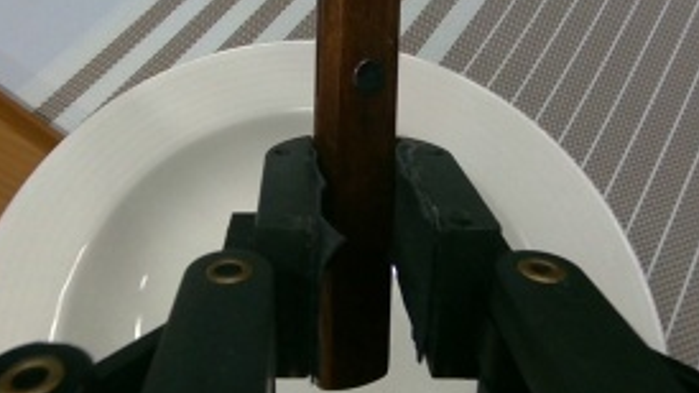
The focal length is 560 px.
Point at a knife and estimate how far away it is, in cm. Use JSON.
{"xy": [355, 11], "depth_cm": 8.6}
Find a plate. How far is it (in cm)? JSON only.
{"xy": [151, 177], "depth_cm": 20.0}
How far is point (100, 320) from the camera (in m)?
0.183
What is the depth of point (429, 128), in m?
0.207
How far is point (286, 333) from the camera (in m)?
0.074
